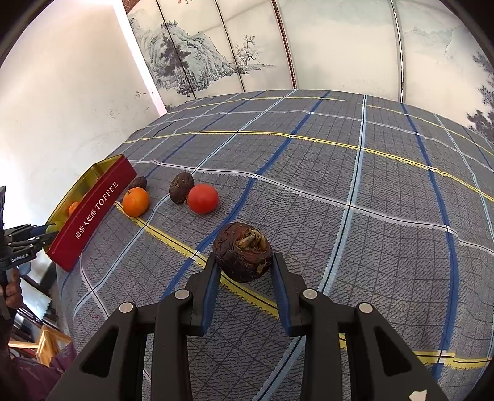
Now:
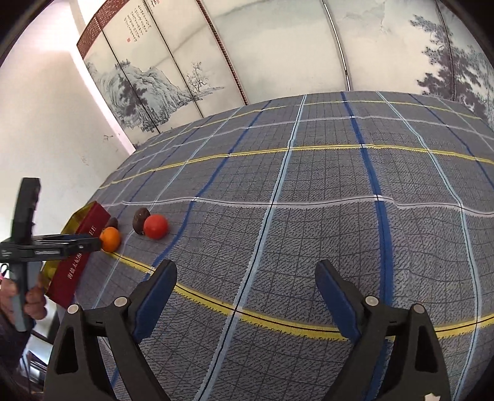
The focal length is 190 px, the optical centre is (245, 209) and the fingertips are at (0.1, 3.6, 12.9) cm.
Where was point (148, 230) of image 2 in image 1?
[193, 202]
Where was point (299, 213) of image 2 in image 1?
[378, 224]
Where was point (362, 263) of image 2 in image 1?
[433, 291]
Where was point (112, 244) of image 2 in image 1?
[138, 208]
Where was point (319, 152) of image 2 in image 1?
[390, 161]
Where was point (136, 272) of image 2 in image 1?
[170, 252]
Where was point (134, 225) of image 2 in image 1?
[171, 191]
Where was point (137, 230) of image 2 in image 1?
[174, 198]
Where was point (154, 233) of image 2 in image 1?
[200, 207]
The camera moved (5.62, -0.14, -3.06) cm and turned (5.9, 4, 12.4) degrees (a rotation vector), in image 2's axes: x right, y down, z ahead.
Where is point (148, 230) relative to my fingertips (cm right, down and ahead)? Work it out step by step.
Match in image 1: (193, 202)
Lens distortion: too large to triangulate
Depth ≈ 20.7 cm
Right of the camera ≈ -11.7 cm
Down from the camera ≈ 2.5 cm
Offset = (right, down, depth) - fingertips = (-11.7, 2.5, 20.7) - (0.1, 3.6, 12.9) = (-11.8, -1.1, 7.8) cm
Is that point where the fingertips would close? no
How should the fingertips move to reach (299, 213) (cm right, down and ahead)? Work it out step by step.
Match in image 1: (378, 224)
Lens distortion: too large to triangulate
Depth ≈ 17.2 cm
Right of the camera = (x - centre x) · depth / focal length = (299 - 245) · 17.2 / 190 = 4.9 cm
Down from the camera = (y - centre y) · depth / focal length = (213 - 209) · 17.2 / 190 = 0.4 cm
Offset = (right, down, depth) - fingertips = (4.9, 0.4, 17.2) - (0.1, 3.6, 12.9) = (4.8, -3.2, 4.3) cm
Is that point where the fingertips would close? no
